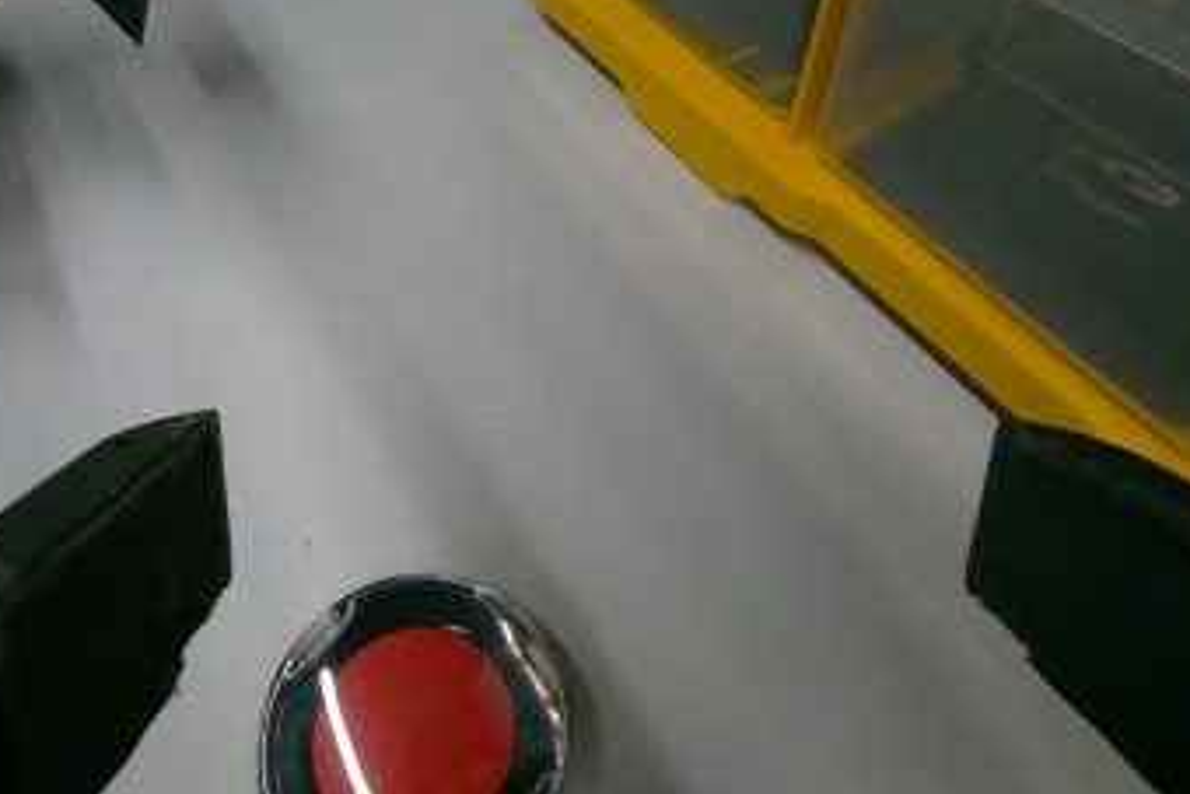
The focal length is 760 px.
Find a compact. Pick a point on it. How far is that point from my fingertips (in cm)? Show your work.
Where the fingertips would meet: pixel (579, 436), depth: about 11.2 cm
Compact: pixel (414, 708), depth: about 14.9 cm
Ahead = object depth - fingertip depth = 14.9 - 11.2 = 3.7 cm
Right of the fingertips: about -2.9 cm
Down from the fingertips: about 5.7 cm
Distance = sqrt(ahead^2 + right^2 + down^2) = sqrt(3.7^2 + (-2.9)^2 + 5.7^2) = 7.4 cm
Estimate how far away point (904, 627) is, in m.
0.16
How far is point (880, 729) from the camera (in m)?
0.15
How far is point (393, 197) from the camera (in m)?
0.24
